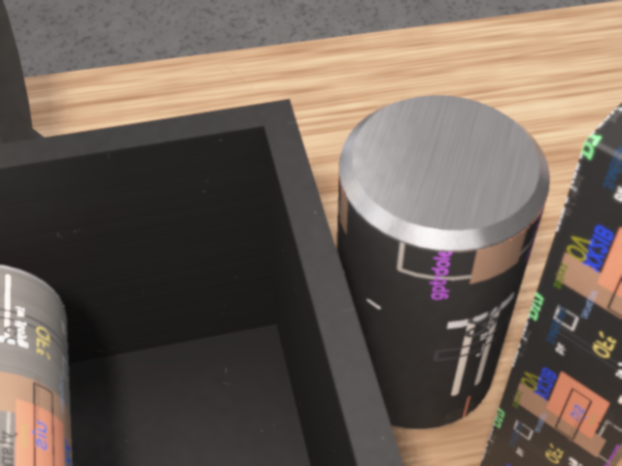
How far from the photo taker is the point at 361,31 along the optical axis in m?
1.793

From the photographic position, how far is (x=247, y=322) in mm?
382

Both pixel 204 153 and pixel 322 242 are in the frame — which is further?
pixel 204 153

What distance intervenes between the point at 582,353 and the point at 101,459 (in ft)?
0.619

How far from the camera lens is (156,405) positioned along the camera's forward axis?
36.4 centimetres

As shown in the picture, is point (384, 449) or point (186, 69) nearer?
point (384, 449)

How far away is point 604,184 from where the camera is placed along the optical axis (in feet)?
0.698

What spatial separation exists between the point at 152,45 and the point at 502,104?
4.556 ft

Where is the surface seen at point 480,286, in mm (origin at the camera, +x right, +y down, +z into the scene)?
(53, 17, 284)

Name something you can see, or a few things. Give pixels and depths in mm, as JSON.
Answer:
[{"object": "can", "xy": [437, 247], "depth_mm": 267}]

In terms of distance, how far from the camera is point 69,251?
32.2 centimetres

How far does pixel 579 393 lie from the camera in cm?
27.1

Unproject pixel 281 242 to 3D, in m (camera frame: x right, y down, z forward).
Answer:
(-0.010, 0.003, 0.307)

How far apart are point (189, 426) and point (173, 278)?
60 millimetres

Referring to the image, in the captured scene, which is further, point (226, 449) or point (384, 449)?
point (226, 449)

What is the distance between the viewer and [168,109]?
47.5 centimetres

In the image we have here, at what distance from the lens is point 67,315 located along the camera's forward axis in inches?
13.79

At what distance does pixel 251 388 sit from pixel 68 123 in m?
0.185
